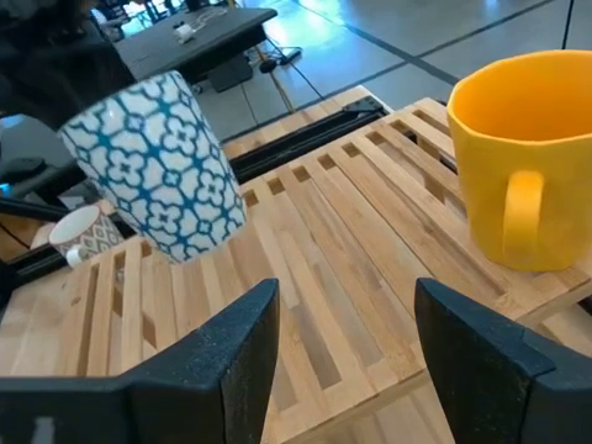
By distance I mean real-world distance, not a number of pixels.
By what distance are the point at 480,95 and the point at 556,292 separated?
0.390 feet

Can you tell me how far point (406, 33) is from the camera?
125.76 inches

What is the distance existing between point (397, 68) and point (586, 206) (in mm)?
2862

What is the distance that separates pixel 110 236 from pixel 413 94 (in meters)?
2.252

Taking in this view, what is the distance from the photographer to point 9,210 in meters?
0.636

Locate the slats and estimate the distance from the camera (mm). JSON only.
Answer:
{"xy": [329, 247], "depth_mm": 301}

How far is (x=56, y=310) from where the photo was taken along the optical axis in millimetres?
657

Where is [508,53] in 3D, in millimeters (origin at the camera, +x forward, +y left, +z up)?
(2451, -1347, 1064)

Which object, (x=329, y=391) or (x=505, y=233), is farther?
(x=329, y=391)

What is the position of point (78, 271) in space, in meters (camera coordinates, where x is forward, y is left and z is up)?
(0.389, 0.207, -0.048)

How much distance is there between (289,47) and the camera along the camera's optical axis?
12.395 feet

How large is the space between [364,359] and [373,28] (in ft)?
12.347

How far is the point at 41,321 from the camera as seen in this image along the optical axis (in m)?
0.649

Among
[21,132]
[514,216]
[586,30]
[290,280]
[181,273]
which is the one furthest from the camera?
[586,30]

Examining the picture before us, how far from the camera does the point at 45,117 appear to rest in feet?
0.898

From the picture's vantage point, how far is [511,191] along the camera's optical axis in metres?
0.174

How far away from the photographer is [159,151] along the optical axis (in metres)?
0.236

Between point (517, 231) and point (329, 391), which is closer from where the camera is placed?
point (517, 231)
